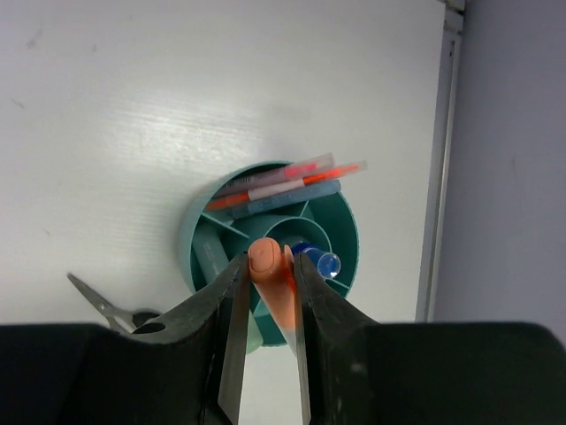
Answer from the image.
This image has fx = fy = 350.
In this image, the depth of the spot at (553, 182) is roughly 0.39 m.
The difference in camera distance, the spot at (470, 250) minus the spot at (251, 75), is 0.11 m.
In terms of distance to the camera, between the spot at (251, 252) and the spot at (130, 226) the larger belongs to the spot at (130, 226).
Between the spot at (12, 239) and the spot at (175, 301), the one that lies farther from the camera is the spot at (175, 301).
A string stretched from the spot at (130, 226) to the spot at (470, 250) would measure 0.43 m.
